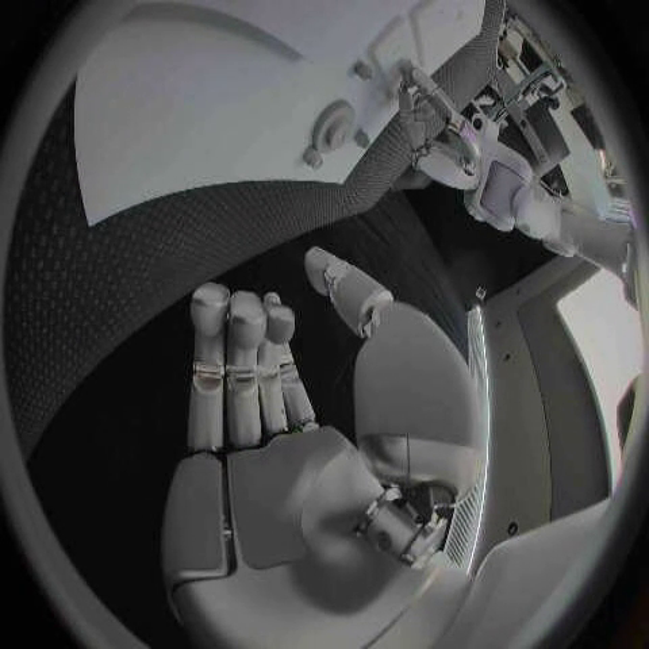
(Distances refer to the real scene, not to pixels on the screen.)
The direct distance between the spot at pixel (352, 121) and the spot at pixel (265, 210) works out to 15.1 centimeters.
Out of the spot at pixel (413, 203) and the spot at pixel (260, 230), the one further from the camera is the spot at pixel (413, 203).
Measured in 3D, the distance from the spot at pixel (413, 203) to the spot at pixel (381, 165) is 227.5 centimeters.
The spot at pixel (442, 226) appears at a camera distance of 218.3 centimeters.
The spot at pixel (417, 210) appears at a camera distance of 213.5 centimeters.
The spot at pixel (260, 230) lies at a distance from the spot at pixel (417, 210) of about 263.7 centimeters.
